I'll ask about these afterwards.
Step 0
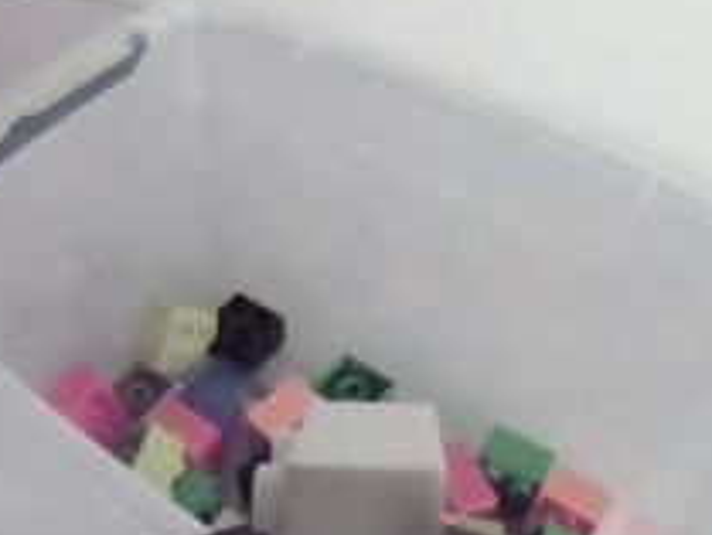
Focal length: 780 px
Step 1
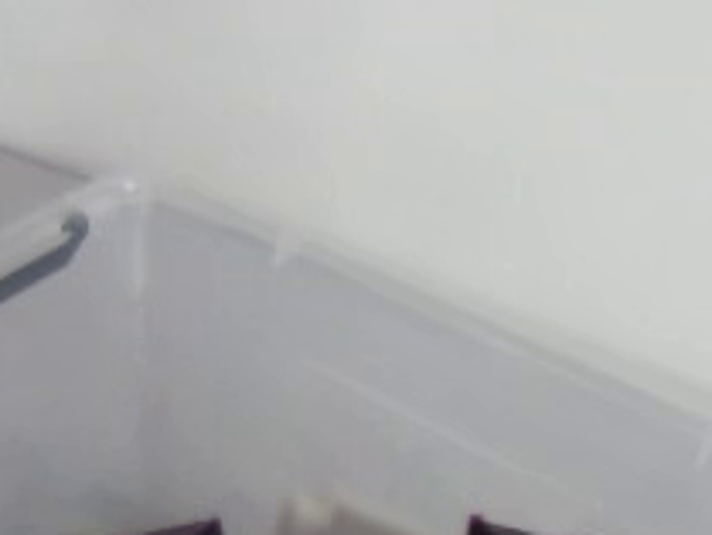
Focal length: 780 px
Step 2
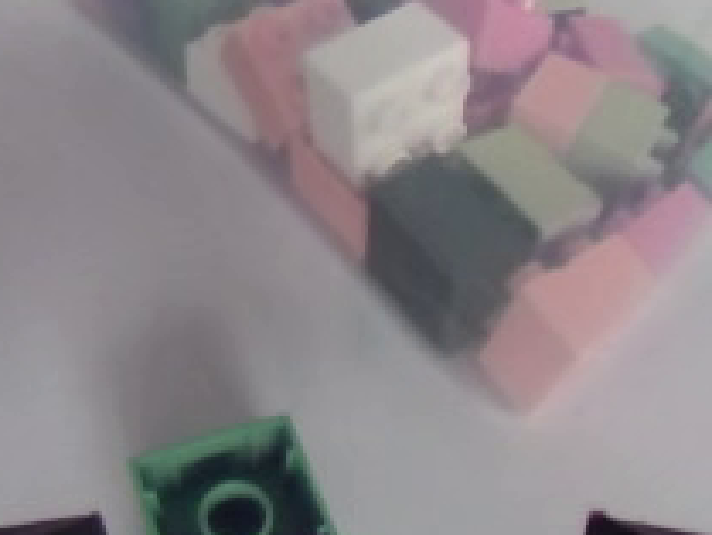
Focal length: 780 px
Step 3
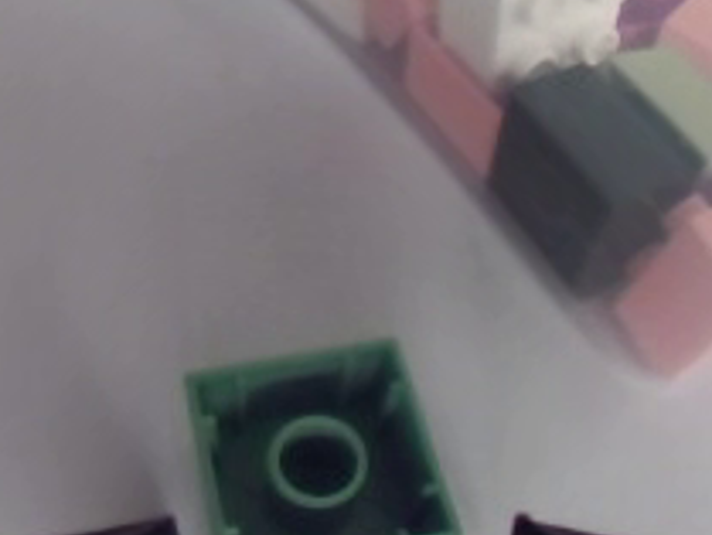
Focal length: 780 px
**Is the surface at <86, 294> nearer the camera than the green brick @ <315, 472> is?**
no

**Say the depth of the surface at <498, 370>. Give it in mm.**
about 138 mm

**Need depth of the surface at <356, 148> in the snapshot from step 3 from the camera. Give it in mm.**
about 168 mm

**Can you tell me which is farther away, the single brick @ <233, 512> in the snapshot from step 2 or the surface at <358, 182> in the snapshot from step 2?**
the surface at <358, 182> in the snapshot from step 2

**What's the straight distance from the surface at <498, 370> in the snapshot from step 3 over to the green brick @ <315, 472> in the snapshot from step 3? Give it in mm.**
about 46 mm

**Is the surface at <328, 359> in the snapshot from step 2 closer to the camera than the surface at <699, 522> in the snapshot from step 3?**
no

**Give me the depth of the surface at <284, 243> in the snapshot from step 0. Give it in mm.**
about 360 mm

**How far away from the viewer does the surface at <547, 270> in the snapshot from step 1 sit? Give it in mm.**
about 491 mm

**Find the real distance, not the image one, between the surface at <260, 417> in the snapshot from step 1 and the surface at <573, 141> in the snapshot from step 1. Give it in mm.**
about 271 mm

